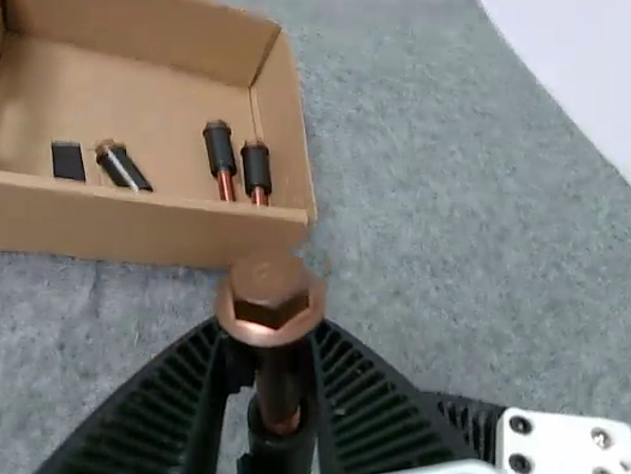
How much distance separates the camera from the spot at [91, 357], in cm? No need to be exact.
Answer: Approx. 28 cm.
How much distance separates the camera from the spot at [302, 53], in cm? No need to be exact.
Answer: Approx. 50 cm.
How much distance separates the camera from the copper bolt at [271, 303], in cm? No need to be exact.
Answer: Approx. 11 cm.
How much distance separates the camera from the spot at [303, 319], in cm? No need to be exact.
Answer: Approx. 11 cm.
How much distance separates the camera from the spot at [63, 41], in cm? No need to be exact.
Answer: Approx. 38 cm.
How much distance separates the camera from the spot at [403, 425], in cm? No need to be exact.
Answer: Approx. 9 cm.
